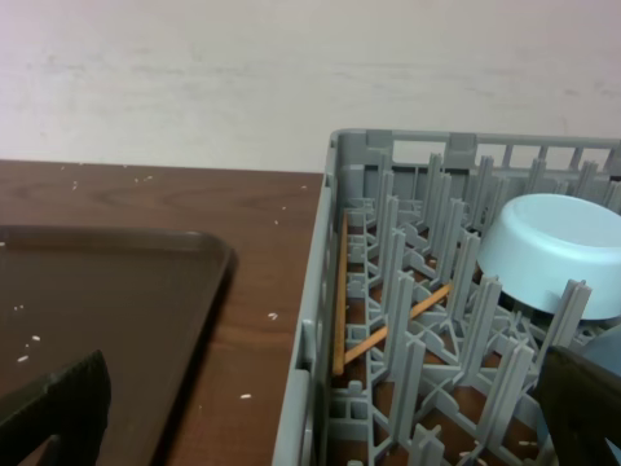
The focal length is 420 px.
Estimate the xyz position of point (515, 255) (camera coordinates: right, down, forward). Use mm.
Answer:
(149, 16, 298)

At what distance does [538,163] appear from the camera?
449mm

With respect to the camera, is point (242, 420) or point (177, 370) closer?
point (242, 420)

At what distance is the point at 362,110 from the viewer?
0.563 m

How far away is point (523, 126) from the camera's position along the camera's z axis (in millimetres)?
547

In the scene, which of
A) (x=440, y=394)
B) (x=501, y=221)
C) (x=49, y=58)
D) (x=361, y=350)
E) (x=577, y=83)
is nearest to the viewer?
(x=440, y=394)

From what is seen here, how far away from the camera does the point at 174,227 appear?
0.487 metres

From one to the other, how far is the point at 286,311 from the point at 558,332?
0.678 feet

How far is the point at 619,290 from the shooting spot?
27.3cm

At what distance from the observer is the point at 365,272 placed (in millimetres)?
381

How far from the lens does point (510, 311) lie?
0.334m

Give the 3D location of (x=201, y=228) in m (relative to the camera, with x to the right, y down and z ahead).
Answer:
(-0.124, -0.005, 0.485)

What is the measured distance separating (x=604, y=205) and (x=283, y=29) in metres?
0.438

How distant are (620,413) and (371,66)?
526mm

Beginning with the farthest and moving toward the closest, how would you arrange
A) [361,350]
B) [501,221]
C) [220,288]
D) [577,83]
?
[577,83] > [220,288] > [501,221] > [361,350]

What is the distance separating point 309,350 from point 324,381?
0.138 feet

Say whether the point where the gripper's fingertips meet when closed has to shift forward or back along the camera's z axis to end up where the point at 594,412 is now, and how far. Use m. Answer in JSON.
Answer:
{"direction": "back", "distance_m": 0.025}

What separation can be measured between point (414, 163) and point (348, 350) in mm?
264

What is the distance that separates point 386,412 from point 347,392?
27 millimetres

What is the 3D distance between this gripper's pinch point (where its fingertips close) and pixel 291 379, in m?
0.089

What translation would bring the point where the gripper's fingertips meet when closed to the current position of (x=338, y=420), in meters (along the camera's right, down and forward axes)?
(0.014, 0.078, 0.158)

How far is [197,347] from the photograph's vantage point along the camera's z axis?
0.329 m

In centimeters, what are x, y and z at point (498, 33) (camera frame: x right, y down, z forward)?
(22.9, -24.3, 49.7)

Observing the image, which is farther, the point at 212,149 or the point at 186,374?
the point at 212,149

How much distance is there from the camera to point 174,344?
33.0 cm

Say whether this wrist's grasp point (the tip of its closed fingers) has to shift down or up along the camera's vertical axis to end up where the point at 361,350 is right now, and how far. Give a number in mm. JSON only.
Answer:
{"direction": "down", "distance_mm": 47}

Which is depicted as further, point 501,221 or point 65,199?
point 65,199
